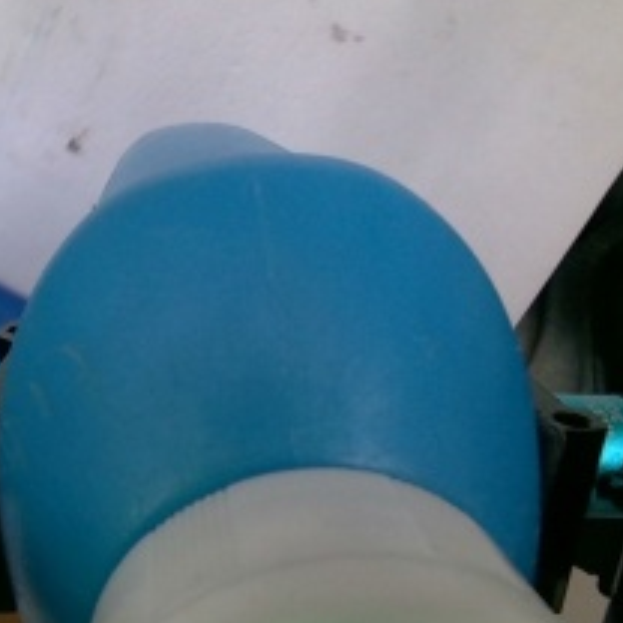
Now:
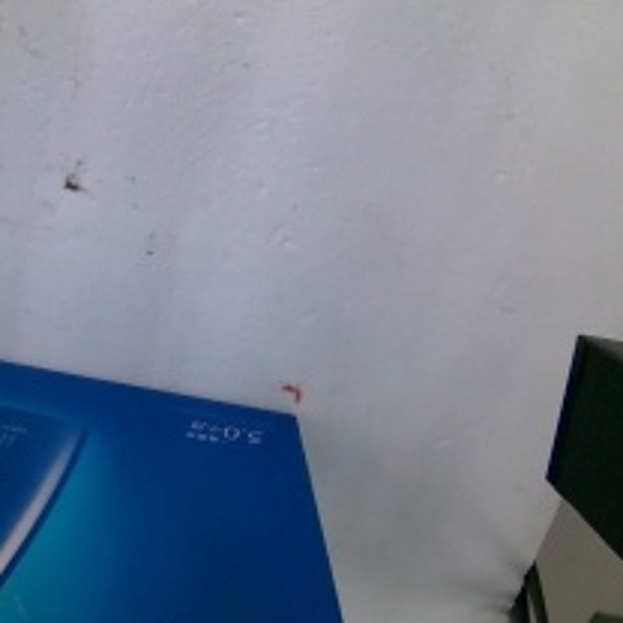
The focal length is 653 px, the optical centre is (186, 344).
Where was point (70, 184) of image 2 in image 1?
[73, 144]
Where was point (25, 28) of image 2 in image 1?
[77, 18]
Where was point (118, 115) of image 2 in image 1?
[125, 105]
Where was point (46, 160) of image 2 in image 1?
[60, 120]
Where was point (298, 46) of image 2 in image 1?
[271, 99]
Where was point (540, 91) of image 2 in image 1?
[432, 189]
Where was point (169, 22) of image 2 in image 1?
[184, 51]
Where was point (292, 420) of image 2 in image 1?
hidden
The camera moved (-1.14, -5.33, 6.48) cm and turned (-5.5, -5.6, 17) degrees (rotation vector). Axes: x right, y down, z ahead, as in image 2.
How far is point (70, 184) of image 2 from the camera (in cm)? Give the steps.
Same point in image 1: (73, 144)
Lens distortion: small
With the camera's turn undone = (73, 144) rotated by (5.5, 5.6, -17) degrees = (71, 112)
Parallax in y = 112 - 184 = -72 px
Pixels from centre = 112 - 344 = -232 px
Depth = (focal length × move down - pixels from centre × move ahead) / parallax = (653 × (-5.33) - (-232) × 6.48) / (-72) = (-3480.49 - (-1503.36)) / (-72) = -1977.13 / (-72) = 27.5 cm
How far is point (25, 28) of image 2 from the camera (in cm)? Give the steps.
Same point in image 1: (77, 18)
Lens distortion: small
With the camera's turn undone = (77, 18) rotated by (5.5, 5.6, -17) degrees = (35, -17)
Parallax in y = -17 - 28 = -45 px
Pixels from centre = -17 - 344 = -361 px
Depth = (focal length × move down - pixels from centre × move ahead) / parallax = (653 × (-5.33) - (-361) × 6.48) / (-45) = (-3480.49 - (-2339.28)) / (-45) = -1141.21 / (-45) = 25.4 cm
